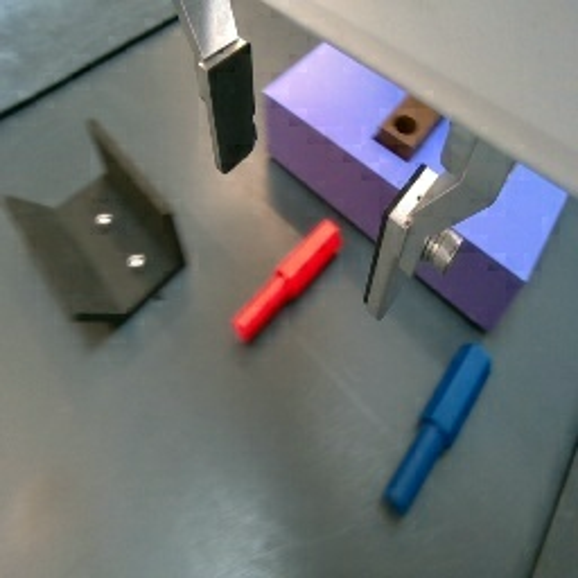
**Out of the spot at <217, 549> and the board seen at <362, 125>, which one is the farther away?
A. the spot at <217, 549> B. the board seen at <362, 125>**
B

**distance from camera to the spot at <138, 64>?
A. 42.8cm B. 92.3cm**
A

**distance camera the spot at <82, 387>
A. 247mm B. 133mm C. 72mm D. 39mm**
A

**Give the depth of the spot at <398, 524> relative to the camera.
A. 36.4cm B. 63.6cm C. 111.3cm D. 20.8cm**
D

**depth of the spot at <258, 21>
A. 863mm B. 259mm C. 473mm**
C

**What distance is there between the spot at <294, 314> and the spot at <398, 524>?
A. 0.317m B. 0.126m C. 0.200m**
B

